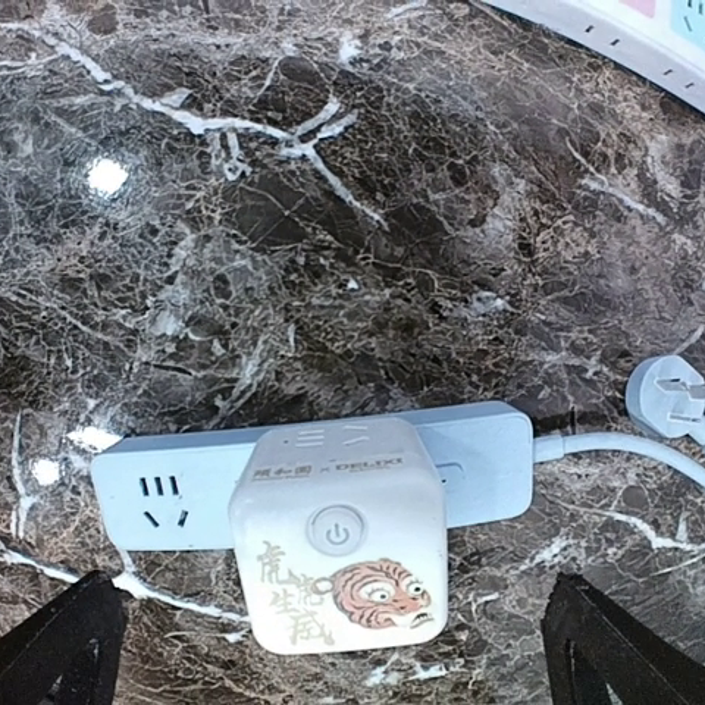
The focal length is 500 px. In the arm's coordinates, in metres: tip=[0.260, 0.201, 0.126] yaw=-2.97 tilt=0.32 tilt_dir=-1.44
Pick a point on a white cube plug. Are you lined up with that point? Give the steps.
White cube plug: pixel (337, 536)
Where the gripper would land: (335, 546)
Error right in the image ~ 0.001 m
Error up in the image ~ 0.003 m
Image right, in the arm's axes = (cos(yaw), sin(yaw)) = (cos(-2.97), sin(-2.97)) = (-0.985, -0.171)
Image up, in the arm's axes = (-sin(yaw), cos(yaw)) = (0.171, -0.985)
Move = error right * image right + error up * image up = 0.001 * (-0.985, -0.171) + 0.003 * (0.171, -0.985) = (0.000, -0.003) m
Target = tip + move = (0.260, 0.201) + (0.000, -0.003) = (0.260, 0.198) m
Length of the move = sqrt(0.000**2 + (-0.003)**2) = 0.003 m
Lined up (within 0.02 m)? 0.003 < 0.02, so yes
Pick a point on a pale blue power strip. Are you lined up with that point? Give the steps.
Pale blue power strip: pixel (165, 492)
Where the gripper would land: (335, 546)
Error right in the image ~ -0.066 m
Error up in the image ~ -0.013 m, after correcting for the viewing angle (in raw pixels, the point is above the landing spot)
Image right, in the arm's axes = (cos(yaw), sin(yaw)) = (cos(-2.97), sin(-2.97)) = (-0.985, -0.171)
Image up, in the arm's axes = (-sin(yaw), cos(yaw)) = (0.171, -0.985)
Move = error right * image right + error up * image up = -0.066 * (-0.985, -0.171) + (-0.013) * (0.171, -0.985) = (0.063, 0.024) m
Target = tip + move = (0.260, 0.201) + (0.063, 0.024) = (0.323, 0.225) m
Length of the move = sqrt(0.063**2 + 0.024**2) = 0.067 m
Lined up (within 0.02 m)? 0.067 >= 0.02, so no
